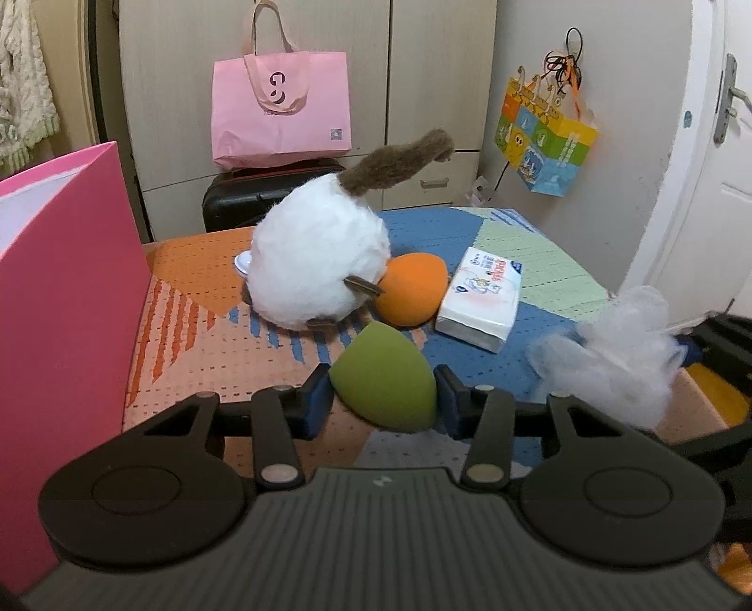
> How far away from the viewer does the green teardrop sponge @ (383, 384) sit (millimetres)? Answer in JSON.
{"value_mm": 135}
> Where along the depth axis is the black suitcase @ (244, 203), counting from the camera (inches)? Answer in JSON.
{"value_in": 27.0}
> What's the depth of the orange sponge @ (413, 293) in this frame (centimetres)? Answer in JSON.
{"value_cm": 19.0}
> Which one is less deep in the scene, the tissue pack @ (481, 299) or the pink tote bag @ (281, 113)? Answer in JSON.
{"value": "tissue pack"}
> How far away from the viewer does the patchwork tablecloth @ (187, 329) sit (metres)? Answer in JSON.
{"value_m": 0.193}
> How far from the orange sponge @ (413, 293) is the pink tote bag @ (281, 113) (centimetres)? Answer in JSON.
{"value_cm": 66.5}
